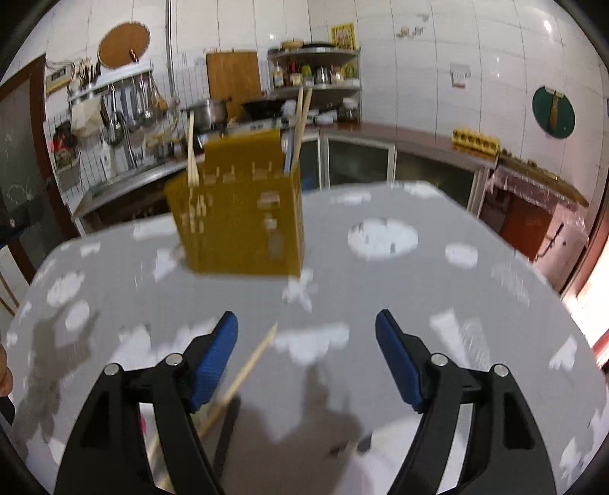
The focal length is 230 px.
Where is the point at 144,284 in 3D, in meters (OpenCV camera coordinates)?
(-0.238, 0.050, 0.286)

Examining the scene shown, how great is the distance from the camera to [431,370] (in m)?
0.065

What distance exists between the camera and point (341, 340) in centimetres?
21.3

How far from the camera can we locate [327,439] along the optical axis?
0.137 meters

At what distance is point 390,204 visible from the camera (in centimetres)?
42.9

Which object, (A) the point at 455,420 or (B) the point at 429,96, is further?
(B) the point at 429,96

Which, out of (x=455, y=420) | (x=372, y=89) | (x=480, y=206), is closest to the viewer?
(x=455, y=420)

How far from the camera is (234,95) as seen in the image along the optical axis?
4.664 ft

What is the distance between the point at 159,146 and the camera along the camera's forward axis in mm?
1171

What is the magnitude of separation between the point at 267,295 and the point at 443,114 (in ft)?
5.670

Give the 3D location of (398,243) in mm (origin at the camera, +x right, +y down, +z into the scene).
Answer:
(139, -10, 332)

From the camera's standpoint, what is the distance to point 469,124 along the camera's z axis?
1129 mm

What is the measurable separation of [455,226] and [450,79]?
4.906ft

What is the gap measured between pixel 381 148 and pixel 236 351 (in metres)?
1.307

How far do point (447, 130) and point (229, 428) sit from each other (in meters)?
1.846

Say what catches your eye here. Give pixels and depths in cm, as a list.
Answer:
- table (418,289): 25.7 cm
- yellow holder (239,225): 25.3 cm
- loose chopstick (243,371): 18.7 cm

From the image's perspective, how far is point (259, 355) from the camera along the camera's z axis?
20.3 cm

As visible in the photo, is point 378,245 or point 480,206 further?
point 480,206
